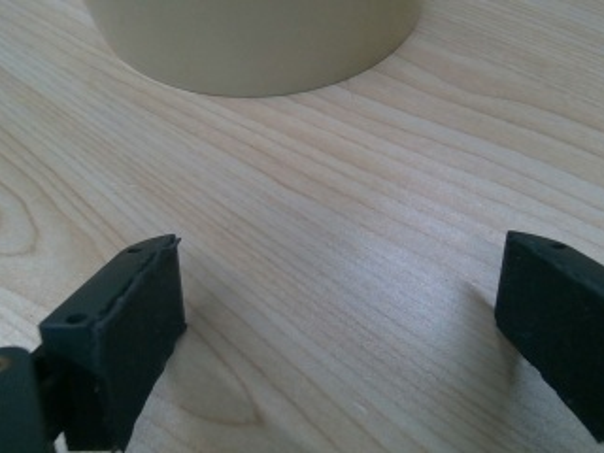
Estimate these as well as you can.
Would the point at (429,199) be more than 7 cm from the camera in this shot? -> yes
Do you think the point at (336,395) or the point at (133,227) is closer to the camera? Use a full sentence. -> The nearer to the camera, of the point at (336,395) and the point at (133,227), is the point at (336,395).
Is the point at (74,270) more than 6 cm from where the picture was taken? -> yes
Could you tell me how far apart the point at (63,319) and the point at (429,199) really are? Use a full sentence. -> The point at (63,319) and the point at (429,199) sit about 9.5 cm from each other.
The point at (4,227) is how far from the camera? Use a full sentence. -> As far as I can tell, the point at (4,227) is 11.5 cm from the camera.
